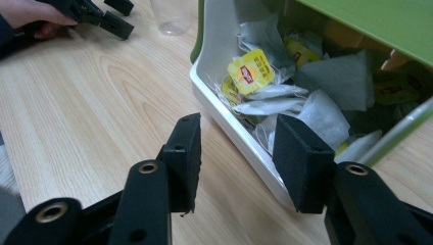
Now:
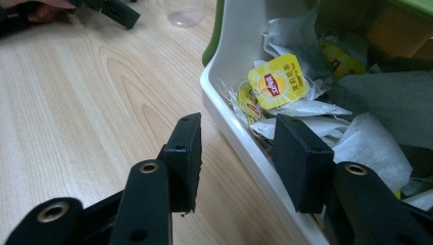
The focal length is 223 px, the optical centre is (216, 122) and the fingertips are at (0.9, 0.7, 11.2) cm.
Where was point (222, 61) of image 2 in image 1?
[206, 58]
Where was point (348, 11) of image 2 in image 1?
[306, 14]
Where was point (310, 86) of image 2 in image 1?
[277, 73]
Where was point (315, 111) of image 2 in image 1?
[278, 91]
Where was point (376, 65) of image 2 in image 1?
[326, 54]
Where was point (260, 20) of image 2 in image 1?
[234, 25]
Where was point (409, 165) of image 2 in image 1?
[347, 124]
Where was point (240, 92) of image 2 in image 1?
[223, 84]
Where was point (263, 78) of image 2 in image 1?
[240, 69]
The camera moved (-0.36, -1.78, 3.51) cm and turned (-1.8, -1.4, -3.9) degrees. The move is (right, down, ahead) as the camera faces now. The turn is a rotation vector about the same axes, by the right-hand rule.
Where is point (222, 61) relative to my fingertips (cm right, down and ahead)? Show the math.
Same point in image 1: (206, 58)
Lens distortion: small, but the shift is too small to rely on once the turn is undone
Estimated depth ~ 14.3 cm
Right of the camera = (x - centre x) * depth / focal length = (222 - 216) * 14.3 / 223 = 0.4 cm
Down from the camera = (y - centre y) * depth / focal length = (61 - 122) * 14.3 / 223 = -3.9 cm
From the fingertips = (right, down, depth) - fingertips = (0.4, -3.9, 14.3) - (0.9, 0.7, 11.2) = (-0.5, -4.6, 3.1) cm
Between the fingers? no
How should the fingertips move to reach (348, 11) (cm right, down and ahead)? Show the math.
Same point in image 1: (306, 14)
Lens distortion: small
With the camera's turn undone = (306, 14) rotated by (1.8, 1.4, 3.9) degrees = (321, 11)
Disparity in x = 321 - 348 = -27 px
Pixels from centre = 321 - 216 = 105 px
Depth = (focal length * move right - pixels from centre * move ahead) / disparity = (223 * (-0.36) - 105 * 3.51) / (-27) = (-80.28 - 368.55) / (-27) = -448.83 / (-27) = 16.6 cm
Right of the camera ~ 10.0 cm
Down from the camera ~ -8.3 cm
From the fingertips = (right, down, depth) - fingertips = (10.0, -8.3, 16.6) - (0.9, 0.7, 11.2) = (9.1, -9.0, 5.4) cm
Between the fingers? no
